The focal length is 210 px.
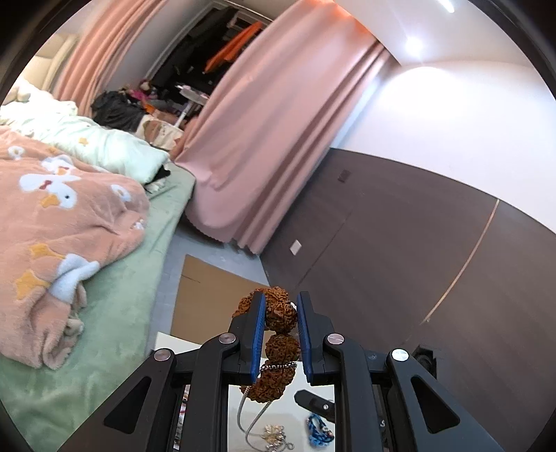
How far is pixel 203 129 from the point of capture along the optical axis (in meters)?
1.239

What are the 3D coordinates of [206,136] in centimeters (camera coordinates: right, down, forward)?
(-50.8, -72.9, 128.9)

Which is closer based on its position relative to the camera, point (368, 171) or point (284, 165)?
point (368, 171)

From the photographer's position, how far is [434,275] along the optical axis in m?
0.666

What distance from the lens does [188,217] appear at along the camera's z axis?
1459mm

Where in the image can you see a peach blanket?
(59,223)

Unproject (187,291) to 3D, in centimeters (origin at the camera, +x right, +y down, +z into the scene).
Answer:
(-49.0, 26.5, 104.7)

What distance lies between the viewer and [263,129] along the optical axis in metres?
1.388

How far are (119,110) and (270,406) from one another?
6.445ft

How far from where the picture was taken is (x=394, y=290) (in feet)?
2.598

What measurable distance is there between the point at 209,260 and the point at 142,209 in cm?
93.0

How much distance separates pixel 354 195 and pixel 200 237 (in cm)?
118.7

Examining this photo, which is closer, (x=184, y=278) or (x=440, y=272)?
(x=440, y=272)

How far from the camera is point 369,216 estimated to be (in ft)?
3.546

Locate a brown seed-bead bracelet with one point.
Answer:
[279,315]

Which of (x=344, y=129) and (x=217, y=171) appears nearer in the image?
(x=217, y=171)

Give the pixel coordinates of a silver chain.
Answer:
(239,413)

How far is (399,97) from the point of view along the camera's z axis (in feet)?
3.903

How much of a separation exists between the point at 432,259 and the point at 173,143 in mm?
1750

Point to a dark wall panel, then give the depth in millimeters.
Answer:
(399, 243), 862 millimeters

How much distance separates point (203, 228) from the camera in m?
1.521
